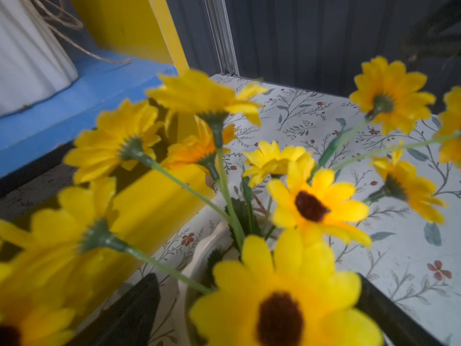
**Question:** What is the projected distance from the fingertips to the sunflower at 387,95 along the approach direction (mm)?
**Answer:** 46 mm

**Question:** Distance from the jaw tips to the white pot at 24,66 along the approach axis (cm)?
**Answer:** 7.5 cm

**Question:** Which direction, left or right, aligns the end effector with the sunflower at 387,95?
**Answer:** Right

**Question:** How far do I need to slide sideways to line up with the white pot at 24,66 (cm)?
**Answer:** Left by 14.3 cm

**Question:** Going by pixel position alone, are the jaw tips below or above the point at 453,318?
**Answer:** Above

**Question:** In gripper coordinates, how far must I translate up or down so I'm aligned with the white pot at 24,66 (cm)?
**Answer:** Up by 8.9 cm

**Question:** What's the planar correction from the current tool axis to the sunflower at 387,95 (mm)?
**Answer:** Right by 72 mm, up by 76 mm

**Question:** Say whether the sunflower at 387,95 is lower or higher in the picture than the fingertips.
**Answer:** Higher

